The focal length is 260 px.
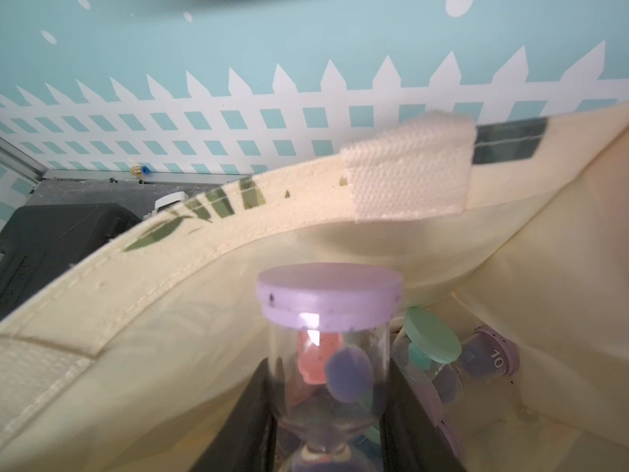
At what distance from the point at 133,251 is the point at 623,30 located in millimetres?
374

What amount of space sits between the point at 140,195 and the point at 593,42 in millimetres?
615

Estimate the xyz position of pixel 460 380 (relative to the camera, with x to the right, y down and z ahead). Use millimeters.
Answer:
(137, 125, 242)

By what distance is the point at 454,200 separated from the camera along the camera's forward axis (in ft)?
0.292

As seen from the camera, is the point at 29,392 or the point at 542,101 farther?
the point at 542,101

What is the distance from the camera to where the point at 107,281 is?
10.1cm

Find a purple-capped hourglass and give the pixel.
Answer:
(327,301)

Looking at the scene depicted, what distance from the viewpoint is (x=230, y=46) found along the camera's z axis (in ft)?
0.951

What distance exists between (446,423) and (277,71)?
37.3cm

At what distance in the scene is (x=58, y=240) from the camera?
0.381m

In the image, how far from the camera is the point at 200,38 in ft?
0.955

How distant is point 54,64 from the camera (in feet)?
1.211

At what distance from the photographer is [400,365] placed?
21.0 centimetres

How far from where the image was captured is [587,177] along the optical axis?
8.1 centimetres

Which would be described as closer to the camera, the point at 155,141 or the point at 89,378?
the point at 89,378

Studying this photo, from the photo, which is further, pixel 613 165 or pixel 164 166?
pixel 164 166

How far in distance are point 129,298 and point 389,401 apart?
102 mm

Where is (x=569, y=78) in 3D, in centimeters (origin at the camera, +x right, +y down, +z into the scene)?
(24.7, -14.2, 23.7)
